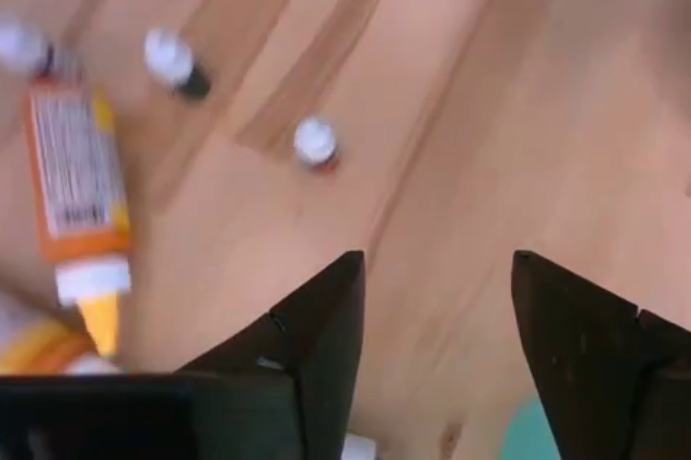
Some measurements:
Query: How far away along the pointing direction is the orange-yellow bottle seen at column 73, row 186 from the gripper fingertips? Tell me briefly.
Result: 9.0 centimeters or so.
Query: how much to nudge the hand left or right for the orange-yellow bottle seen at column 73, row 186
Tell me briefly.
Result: About 15.1 centimeters to the left.
